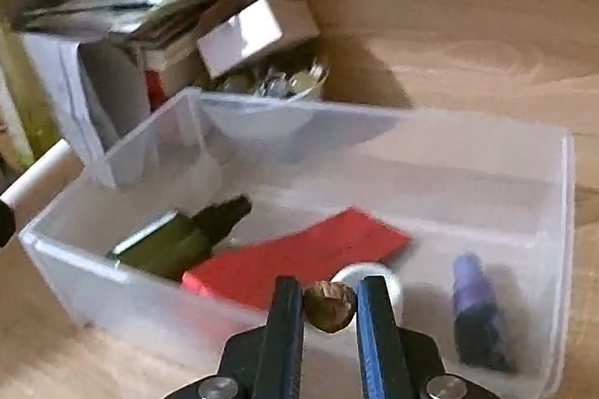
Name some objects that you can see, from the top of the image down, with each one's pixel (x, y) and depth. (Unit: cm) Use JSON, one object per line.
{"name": "dark green bottle", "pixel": [170, 246], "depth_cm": 26.6}
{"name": "purple bottle", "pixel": [480, 328], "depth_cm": 21.5}

